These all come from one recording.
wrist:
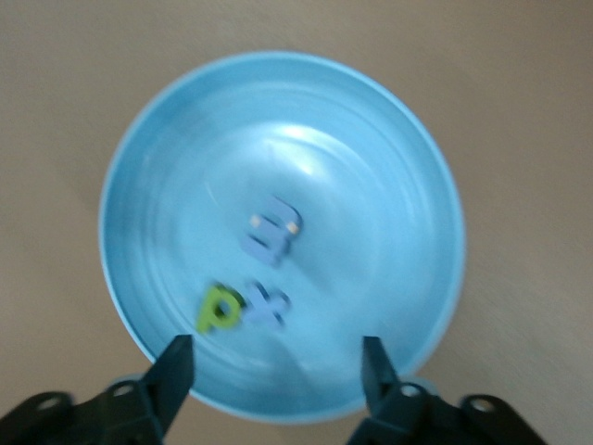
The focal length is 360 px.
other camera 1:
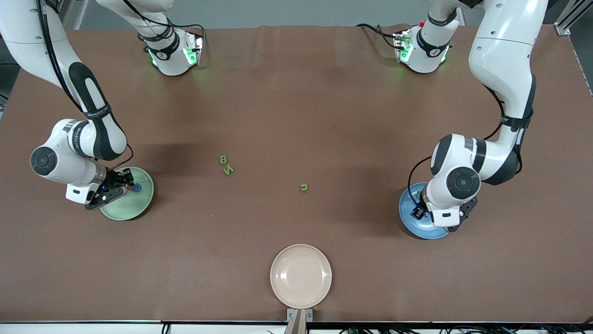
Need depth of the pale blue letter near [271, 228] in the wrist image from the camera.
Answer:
~20.7 cm
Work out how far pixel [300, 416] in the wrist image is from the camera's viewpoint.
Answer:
~19.9 cm
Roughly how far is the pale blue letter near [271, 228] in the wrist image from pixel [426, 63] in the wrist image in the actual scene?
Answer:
~12.3 cm
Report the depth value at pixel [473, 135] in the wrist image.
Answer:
~19.1 cm
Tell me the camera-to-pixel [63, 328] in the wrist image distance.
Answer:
~24.9 cm
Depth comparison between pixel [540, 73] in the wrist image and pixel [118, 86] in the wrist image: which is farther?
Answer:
pixel [118, 86] in the wrist image
